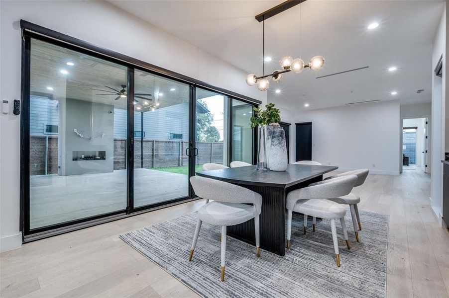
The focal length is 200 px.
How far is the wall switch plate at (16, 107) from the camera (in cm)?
192.0
